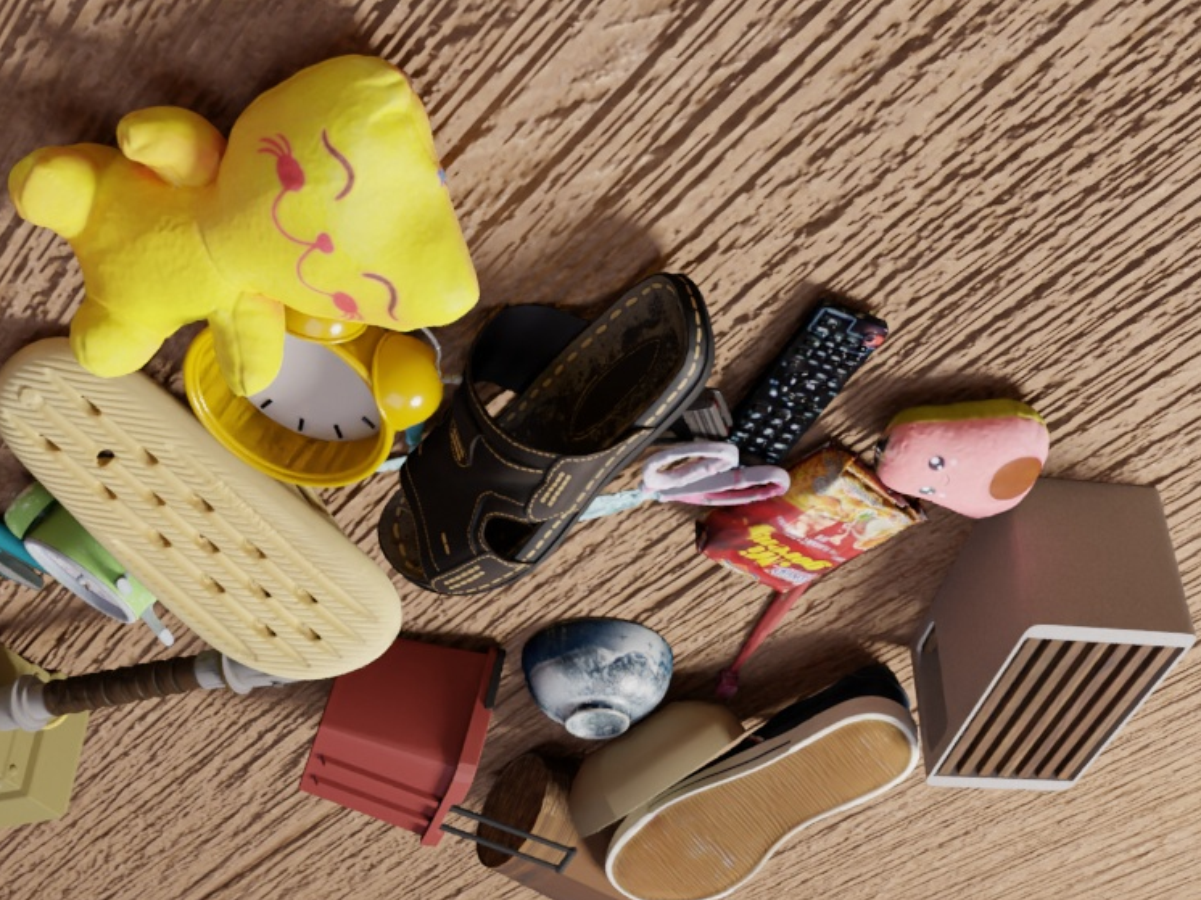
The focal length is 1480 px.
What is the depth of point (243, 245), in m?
0.649
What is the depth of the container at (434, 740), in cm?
109.7
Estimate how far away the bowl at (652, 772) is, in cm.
115.5
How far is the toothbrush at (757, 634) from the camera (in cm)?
109.4
